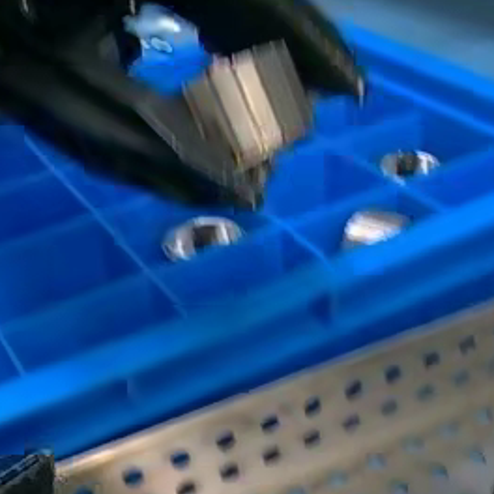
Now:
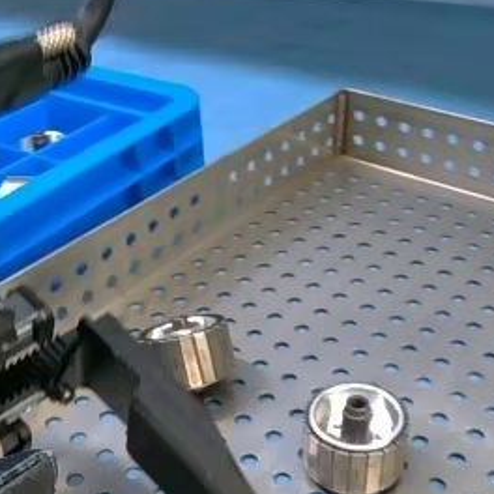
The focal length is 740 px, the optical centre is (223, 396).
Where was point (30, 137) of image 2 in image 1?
[395, 157]
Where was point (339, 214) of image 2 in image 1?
out of view
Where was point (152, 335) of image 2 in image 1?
out of view
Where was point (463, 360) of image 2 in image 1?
out of view
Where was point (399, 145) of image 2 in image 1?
out of view
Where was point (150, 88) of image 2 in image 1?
out of view
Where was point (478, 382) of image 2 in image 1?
out of view
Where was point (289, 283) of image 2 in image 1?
out of view
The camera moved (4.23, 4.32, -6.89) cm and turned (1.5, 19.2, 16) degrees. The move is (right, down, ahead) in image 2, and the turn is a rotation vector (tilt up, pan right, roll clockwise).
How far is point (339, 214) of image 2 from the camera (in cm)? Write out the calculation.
In image 1: out of view, so can't triangulate
Estimated depth ≈ 39.1 cm
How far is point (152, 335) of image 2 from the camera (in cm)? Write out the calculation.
In image 1: out of view, so can't triangulate
Estimated depth ≈ 28.7 cm
